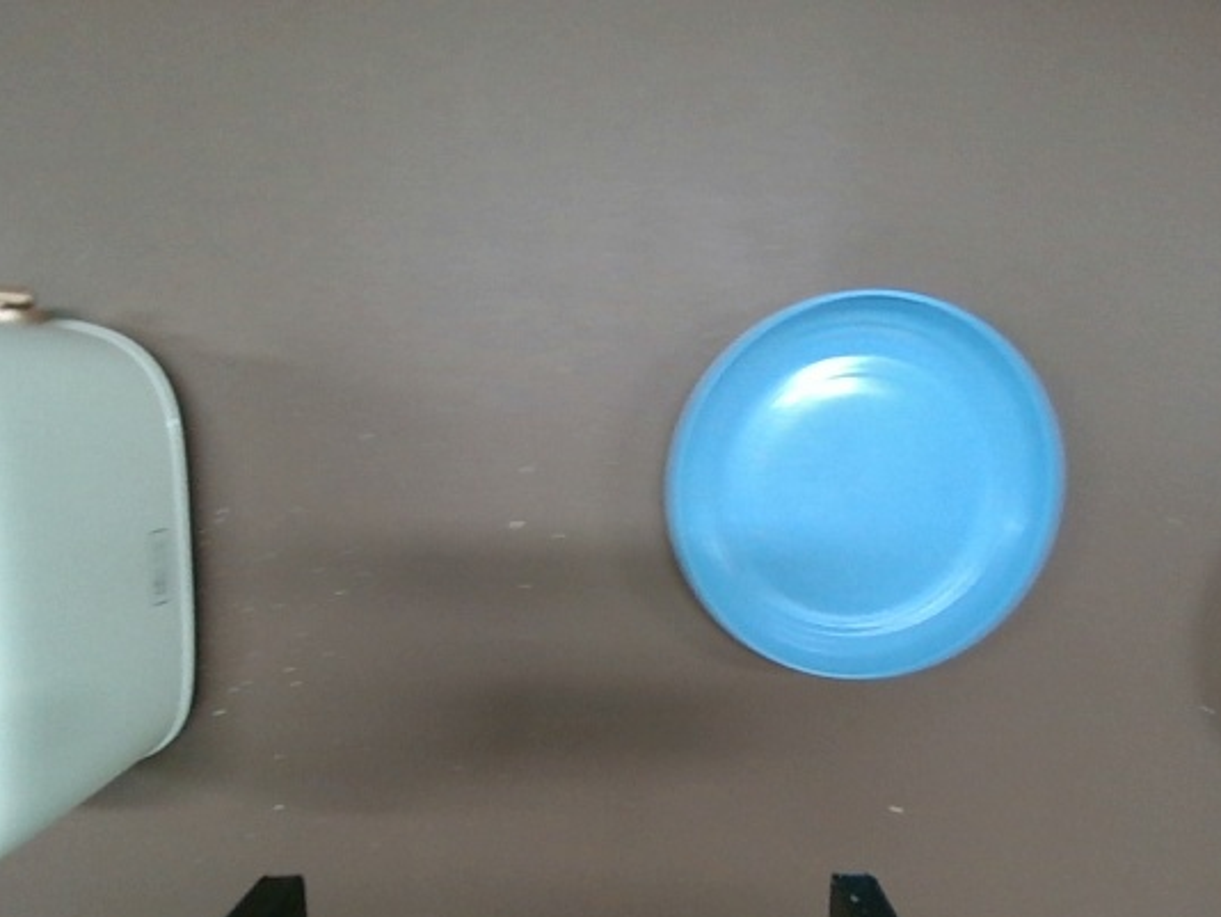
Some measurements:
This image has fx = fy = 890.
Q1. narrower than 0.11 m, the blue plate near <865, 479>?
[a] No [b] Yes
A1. a

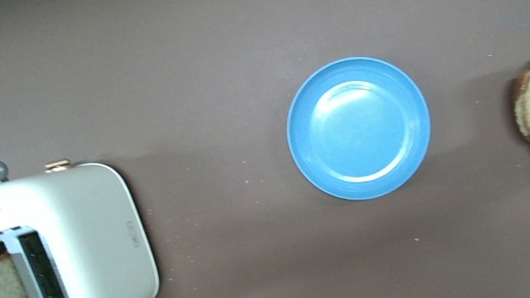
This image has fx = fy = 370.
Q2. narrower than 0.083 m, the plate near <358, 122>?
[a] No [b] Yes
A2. a

